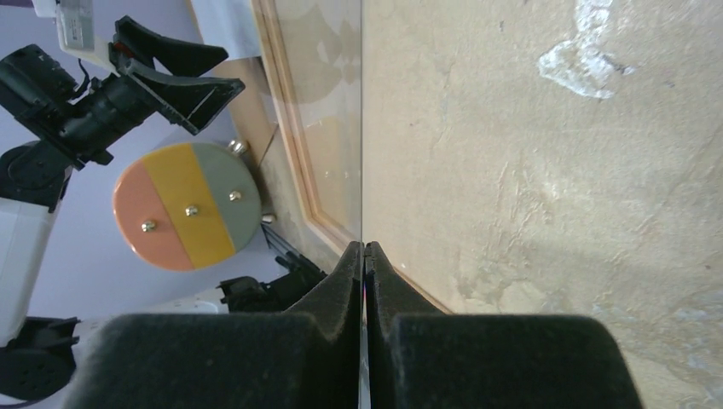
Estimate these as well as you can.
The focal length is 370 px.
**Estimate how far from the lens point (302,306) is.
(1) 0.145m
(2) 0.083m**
2

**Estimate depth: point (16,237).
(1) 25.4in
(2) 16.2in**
2

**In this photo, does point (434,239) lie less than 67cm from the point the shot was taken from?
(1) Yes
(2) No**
1

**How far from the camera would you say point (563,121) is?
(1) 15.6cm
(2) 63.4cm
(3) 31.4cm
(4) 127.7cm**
1

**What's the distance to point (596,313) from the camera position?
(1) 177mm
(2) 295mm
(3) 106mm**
1

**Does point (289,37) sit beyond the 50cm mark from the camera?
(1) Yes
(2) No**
2

